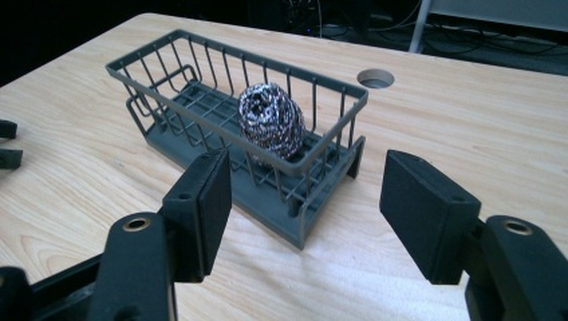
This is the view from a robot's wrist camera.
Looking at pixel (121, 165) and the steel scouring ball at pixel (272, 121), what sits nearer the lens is the steel scouring ball at pixel (272, 121).
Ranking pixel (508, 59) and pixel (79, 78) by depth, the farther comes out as pixel (508, 59).
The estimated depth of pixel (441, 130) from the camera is 32.0 centimetres.
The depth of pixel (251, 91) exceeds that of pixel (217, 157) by 13.0 centimetres.
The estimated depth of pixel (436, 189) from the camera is 7.5 centimetres.
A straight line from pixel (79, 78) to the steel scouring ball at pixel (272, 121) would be 43.6 centimetres long.
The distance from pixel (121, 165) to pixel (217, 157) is 28.9 centimetres.
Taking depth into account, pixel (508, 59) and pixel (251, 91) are 180.9 centimetres apart.
